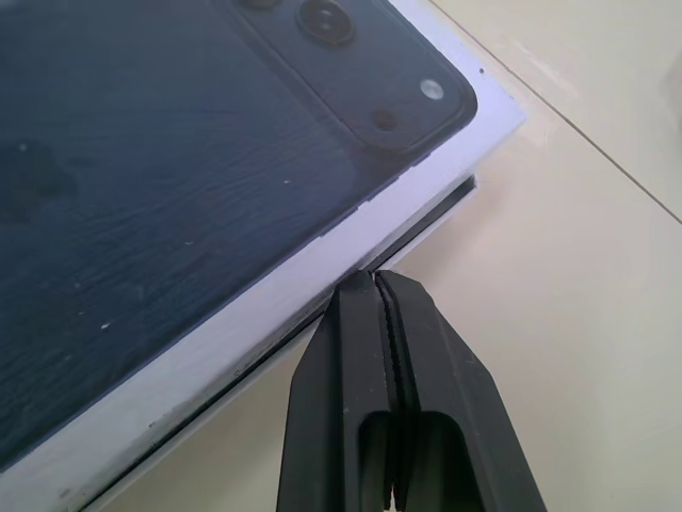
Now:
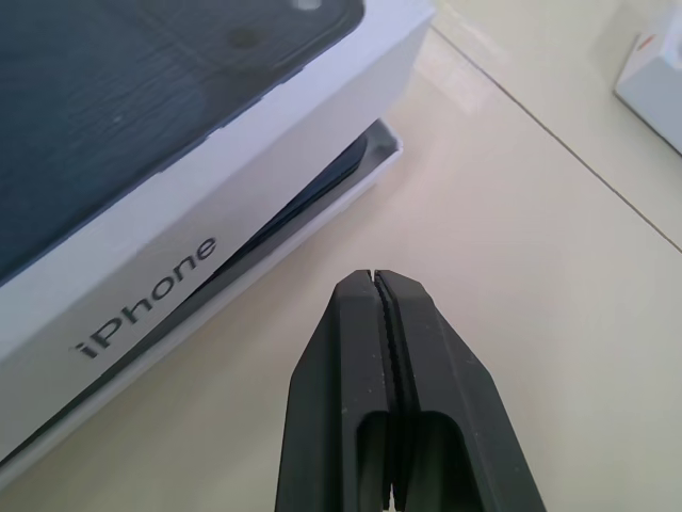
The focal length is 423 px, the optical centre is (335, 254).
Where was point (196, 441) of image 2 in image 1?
hidden
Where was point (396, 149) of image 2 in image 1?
[474, 186]
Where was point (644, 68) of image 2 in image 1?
out of view
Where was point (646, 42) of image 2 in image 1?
out of view
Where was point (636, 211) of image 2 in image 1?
out of view
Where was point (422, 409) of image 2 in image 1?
on the gripper
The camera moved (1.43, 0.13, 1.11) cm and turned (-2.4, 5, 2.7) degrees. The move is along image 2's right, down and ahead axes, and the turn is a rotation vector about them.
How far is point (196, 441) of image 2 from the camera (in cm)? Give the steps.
Same point in image 1: hidden, so can't triangulate
Estimated depth ≈ 10.5 cm
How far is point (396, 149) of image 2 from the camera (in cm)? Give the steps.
Same point in image 1: (474, 186)
Lens distortion: small
Without the rotation = (474, 186) rotated by (2.4, -5, -2.7) degrees = (431, 164)
Shift in x = 431 - 396 = 35 px
Pixels from centre = 431 - 335 = 96 px
Depth = (focal length · move right - pixels from centre · move ahead) / shift = (423 · 1.43 - 96 · 1.11) / 35 = (604.89 - 106.56) / 35 = 498.33 / 35 = 14.2 cm
